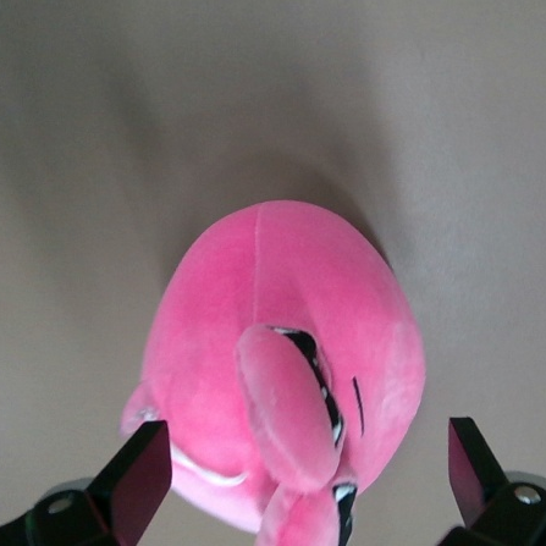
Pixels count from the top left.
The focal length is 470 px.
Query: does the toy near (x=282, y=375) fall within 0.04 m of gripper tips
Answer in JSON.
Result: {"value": true}
